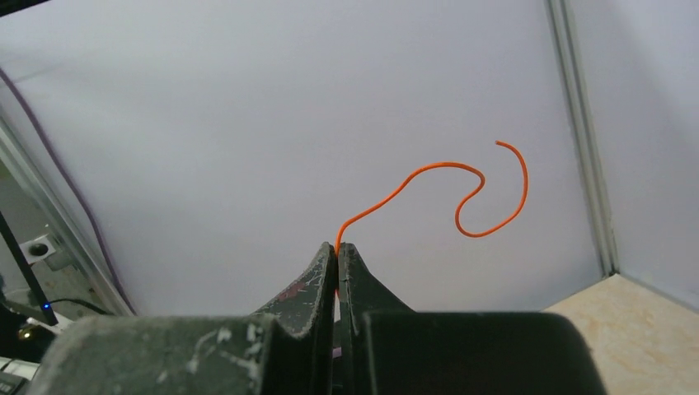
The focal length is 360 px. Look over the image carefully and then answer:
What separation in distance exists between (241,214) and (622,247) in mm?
866

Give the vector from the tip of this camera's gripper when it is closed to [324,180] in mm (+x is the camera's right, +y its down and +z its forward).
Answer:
(-47, -59, 565)

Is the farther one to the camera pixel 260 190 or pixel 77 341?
pixel 260 190

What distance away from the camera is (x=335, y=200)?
727mm

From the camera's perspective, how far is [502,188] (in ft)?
2.58

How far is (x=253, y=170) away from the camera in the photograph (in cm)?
68.5

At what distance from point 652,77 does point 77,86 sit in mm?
979

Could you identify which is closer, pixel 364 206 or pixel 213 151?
pixel 213 151

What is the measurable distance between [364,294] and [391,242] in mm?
690

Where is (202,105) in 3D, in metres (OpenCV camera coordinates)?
(-0.267, -0.171, 0.643)

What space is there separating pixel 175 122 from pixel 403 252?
52.1cm

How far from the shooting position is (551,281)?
868mm

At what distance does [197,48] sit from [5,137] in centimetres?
34.9

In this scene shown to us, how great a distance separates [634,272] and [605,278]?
0.07 meters

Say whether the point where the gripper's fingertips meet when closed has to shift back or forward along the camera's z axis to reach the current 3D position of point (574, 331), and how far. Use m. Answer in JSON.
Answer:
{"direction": "back", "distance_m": 0.115}

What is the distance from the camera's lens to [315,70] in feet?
2.17

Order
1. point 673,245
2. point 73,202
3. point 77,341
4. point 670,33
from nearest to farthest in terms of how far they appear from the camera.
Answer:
point 77,341 → point 670,33 → point 73,202 → point 673,245

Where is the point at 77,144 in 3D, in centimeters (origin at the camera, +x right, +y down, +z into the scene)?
(-48.2, -9.8, 62.2)

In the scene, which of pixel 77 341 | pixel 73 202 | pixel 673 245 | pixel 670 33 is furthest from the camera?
pixel 673 245

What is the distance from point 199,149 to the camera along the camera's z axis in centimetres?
65.9

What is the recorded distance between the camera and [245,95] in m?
0.65

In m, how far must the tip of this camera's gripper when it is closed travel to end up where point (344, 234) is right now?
0.60

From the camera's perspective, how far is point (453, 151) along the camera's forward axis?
2.451 ft

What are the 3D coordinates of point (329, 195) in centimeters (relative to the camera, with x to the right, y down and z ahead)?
(-4.1, -0.9, 72.3)

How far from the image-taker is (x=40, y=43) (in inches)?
22.83

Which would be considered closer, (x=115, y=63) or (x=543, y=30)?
(x=115, y=63)

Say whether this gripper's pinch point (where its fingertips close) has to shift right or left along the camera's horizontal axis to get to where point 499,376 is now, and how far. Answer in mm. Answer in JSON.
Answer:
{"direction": "right", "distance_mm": 17}
